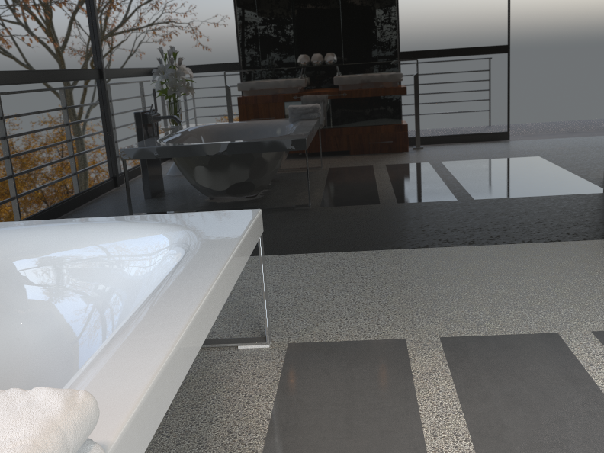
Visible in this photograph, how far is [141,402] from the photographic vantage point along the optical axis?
1057 mm

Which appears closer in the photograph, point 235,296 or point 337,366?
point 337,366

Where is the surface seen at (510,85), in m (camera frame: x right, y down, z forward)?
(1.05, -0.71, 3.39)

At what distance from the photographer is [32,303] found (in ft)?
7.61

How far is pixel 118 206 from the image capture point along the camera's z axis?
369 centimetres

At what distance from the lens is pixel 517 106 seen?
3.41 meters

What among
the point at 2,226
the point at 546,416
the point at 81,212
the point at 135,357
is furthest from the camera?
the point at 81,212

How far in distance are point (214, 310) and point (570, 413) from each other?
3.44 ft

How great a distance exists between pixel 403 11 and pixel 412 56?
0.22 m

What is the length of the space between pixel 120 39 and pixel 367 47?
1260 millimetres

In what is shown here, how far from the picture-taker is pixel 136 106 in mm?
3559

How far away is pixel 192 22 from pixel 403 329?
192cm

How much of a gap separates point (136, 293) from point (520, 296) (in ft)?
5.14

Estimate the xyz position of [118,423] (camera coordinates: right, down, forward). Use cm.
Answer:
(-27, 29, 99)

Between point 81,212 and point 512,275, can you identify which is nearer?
point 512,275

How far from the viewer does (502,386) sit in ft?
6.74

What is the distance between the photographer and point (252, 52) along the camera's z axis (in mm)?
3449

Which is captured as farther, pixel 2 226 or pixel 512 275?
pixel 512 275

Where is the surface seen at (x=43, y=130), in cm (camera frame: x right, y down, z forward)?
(-137, -51, 363)

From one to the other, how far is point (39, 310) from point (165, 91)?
1.57 meters

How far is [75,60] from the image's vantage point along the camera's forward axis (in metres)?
3.53

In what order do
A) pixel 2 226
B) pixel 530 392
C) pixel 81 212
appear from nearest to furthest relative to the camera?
pixel 530 392, pixel 2 226, pixel 81 212

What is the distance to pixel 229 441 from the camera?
1868 mm
